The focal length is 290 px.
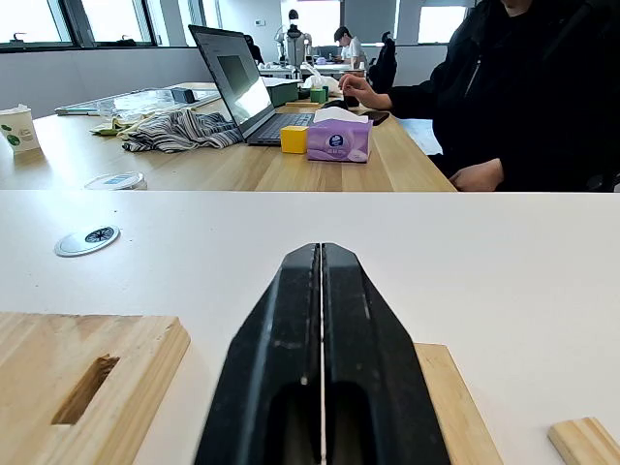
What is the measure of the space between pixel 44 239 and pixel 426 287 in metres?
0.404

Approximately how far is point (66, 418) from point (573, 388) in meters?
0.281

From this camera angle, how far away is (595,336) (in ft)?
0.691

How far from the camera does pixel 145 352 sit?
0.171 m

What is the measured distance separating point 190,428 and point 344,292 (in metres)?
0.148

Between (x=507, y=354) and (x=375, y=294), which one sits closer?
(x=375, y=294)

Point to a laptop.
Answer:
(242,93)

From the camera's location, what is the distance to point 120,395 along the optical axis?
5.84 inches

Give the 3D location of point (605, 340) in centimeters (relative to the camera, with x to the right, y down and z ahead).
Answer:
(20.7, 7.0, 20.7)

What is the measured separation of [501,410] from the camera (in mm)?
168

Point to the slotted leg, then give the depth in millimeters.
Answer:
(77, 377), 157 millimeters

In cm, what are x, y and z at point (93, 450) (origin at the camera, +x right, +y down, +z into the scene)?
(-9.7, 9.1, 12.7)

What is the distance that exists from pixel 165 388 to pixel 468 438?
0.541 ft

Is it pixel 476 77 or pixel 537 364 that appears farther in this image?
pixel 476 77

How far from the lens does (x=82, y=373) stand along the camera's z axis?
0.521ft

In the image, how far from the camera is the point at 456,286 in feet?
0.846

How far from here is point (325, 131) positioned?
549 mm

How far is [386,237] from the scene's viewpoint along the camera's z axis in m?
0.326

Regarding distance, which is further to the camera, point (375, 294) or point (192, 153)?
point (192, 153)
